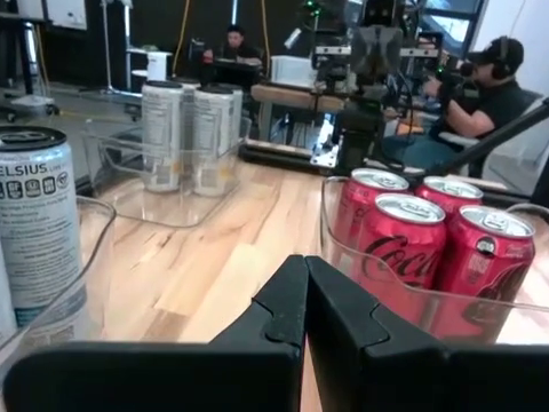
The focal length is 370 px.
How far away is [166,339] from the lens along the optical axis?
0.27 metres

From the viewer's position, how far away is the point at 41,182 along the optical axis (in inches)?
8.53

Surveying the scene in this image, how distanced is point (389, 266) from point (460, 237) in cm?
5.8

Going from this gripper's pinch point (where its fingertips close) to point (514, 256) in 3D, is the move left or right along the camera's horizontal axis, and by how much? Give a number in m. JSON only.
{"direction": "right", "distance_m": 0.162}

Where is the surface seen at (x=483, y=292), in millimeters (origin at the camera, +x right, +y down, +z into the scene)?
(156, 65, 276)

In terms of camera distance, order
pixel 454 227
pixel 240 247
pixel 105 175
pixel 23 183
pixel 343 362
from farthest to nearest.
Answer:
pixel 105 175
pixel 240 247
pixel 454 227
pixel 23 183
pixel 343 362

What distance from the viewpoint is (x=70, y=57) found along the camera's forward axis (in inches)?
152.95

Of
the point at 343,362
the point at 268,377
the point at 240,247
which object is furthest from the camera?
the point at 240,247

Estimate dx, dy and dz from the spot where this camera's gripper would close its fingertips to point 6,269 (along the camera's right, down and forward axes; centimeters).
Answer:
(-17.6, 2.0, 11.7)

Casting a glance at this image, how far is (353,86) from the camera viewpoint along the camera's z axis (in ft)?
2.08

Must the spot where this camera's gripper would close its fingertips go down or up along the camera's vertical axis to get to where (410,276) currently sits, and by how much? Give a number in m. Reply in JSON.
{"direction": "down", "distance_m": 0.034}

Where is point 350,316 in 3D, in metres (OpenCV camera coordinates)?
(0.014, 0.021, 0.069)

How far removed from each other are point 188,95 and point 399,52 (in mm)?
311

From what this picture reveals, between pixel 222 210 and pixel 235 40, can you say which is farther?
pixel 235 40

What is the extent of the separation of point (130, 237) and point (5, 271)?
0.18m

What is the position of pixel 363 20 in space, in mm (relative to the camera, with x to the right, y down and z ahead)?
(120, -252, 504)

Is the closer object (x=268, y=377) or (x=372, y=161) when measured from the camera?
(x=268, y=377)

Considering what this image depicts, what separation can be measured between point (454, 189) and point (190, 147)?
0.38m

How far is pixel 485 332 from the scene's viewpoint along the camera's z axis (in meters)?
0.30

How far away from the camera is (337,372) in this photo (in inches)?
2.80

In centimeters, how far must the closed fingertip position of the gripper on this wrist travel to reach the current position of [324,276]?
2.1

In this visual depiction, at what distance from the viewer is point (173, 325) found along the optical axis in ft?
0.93

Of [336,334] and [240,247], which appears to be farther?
[240,247]

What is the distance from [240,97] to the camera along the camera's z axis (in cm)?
58.7

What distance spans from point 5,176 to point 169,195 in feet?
0.90

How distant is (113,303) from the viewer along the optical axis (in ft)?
0.97

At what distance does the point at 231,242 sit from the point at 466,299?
0.23m
